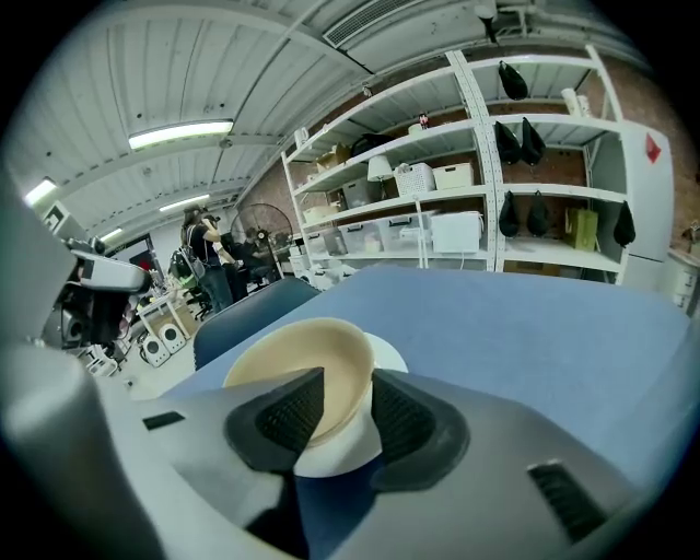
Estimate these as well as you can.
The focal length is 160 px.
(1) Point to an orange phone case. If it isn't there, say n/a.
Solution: n/a
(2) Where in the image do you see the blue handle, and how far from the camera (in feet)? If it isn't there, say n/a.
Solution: n/a
